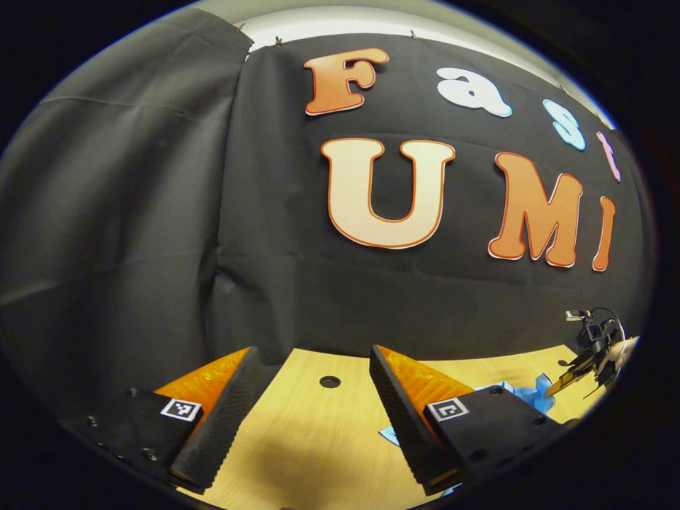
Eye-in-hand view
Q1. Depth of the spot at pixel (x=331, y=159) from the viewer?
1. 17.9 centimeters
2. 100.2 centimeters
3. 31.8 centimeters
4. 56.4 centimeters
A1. 4

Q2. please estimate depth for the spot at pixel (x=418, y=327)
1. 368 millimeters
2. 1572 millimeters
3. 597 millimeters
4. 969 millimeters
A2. 3

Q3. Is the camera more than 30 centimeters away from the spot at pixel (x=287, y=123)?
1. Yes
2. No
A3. 1

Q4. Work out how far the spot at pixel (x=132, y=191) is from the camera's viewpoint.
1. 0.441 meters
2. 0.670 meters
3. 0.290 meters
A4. 3

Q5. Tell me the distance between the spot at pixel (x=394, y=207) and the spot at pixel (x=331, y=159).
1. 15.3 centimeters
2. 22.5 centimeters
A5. 2

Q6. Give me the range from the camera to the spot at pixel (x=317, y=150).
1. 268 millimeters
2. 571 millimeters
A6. 2

